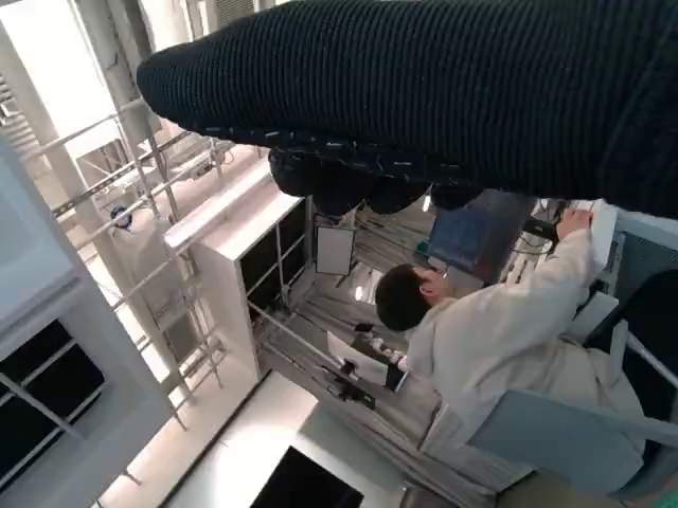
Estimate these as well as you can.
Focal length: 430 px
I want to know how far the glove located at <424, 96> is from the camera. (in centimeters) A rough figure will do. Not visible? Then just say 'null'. 6 cm
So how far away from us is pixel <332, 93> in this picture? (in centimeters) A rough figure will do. 7 cm
